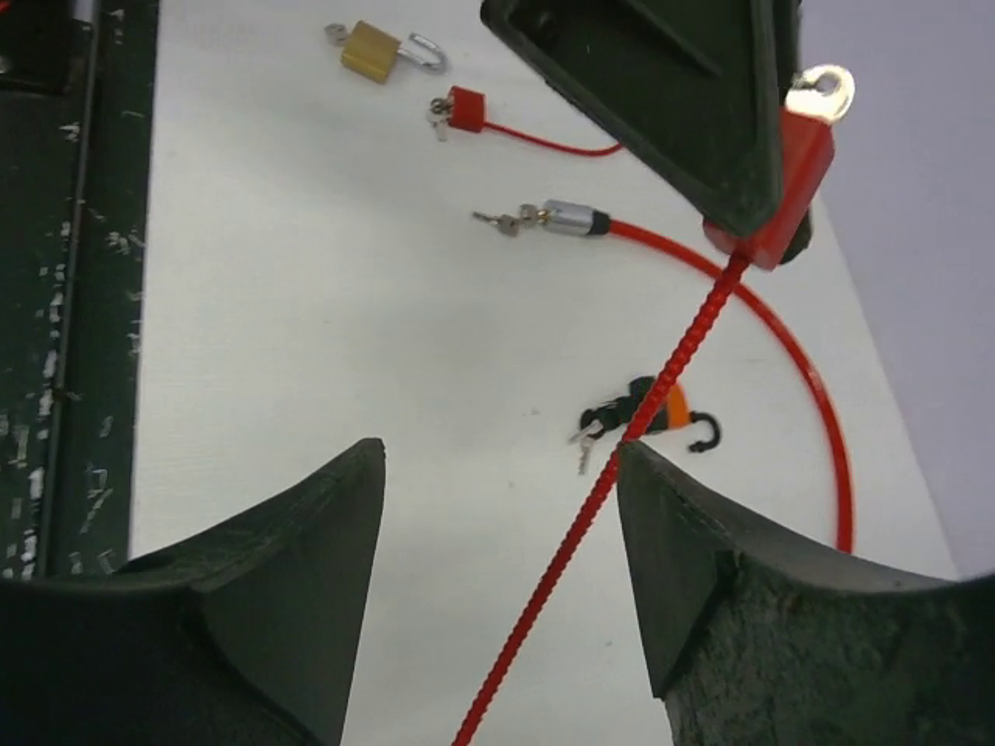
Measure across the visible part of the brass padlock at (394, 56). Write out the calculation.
Real size ≈ 10.0 cm
Edge pixels: (331, 42), (445, 69)
Size in the image = √((445 − 331)² + (69 − 42)²) = 117 px
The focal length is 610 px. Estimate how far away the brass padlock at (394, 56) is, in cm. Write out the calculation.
Distance from the camera = focal length × real size / size in the image = 610 × 10.0 / 117 = 52.1 cm
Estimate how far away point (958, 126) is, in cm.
59.1
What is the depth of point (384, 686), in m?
0.36
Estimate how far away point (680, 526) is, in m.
0.10
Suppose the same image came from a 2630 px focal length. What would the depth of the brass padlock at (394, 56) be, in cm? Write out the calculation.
Distance from the camera = focal length × real size / size in the image = 2630 × 10.0 / 117 = 224.8 cm
